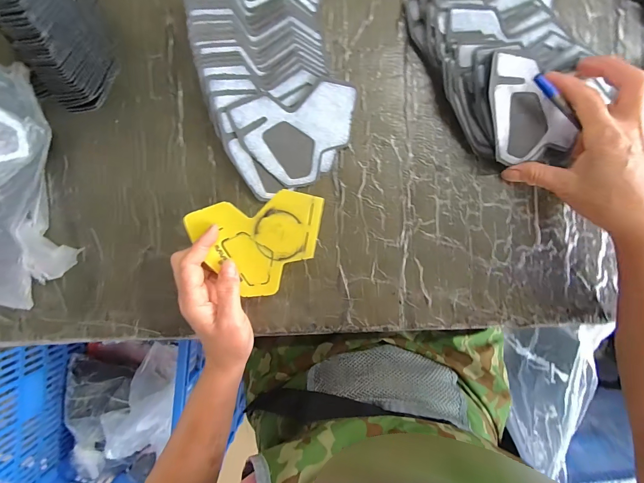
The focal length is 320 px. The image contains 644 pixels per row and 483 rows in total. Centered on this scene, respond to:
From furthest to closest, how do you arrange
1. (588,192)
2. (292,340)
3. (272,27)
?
(292,340), (272,27), (588,192)

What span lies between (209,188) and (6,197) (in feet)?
0.620

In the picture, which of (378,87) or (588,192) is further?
(378,87)

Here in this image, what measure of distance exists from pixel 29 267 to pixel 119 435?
1.911 ft

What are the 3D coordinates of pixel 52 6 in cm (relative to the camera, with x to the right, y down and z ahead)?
(-23.2, -20.2, 27.7)

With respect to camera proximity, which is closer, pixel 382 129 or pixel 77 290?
pixel 382 129

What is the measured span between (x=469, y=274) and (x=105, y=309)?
40.5 centimetres

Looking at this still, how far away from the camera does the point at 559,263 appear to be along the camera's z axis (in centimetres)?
33.0

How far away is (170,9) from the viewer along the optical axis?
34.0 cm

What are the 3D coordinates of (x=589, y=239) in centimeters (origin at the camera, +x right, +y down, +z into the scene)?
(27.2, -0.2, 32.7)

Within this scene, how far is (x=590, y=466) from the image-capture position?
22.51 inches

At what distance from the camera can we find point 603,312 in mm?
326

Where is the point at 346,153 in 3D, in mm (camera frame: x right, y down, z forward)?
(26, -94, 341)

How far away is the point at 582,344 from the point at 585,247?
24.6cm

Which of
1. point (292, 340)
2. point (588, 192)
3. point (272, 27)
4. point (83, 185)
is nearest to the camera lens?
point (588, 192)

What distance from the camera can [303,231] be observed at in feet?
1.007

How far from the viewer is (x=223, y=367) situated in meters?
0.305

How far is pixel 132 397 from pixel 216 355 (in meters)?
0.665

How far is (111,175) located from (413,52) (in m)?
0.351

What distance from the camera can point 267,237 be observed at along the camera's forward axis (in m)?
0.312

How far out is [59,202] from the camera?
36.4cm

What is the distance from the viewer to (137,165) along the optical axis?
0.354 metres
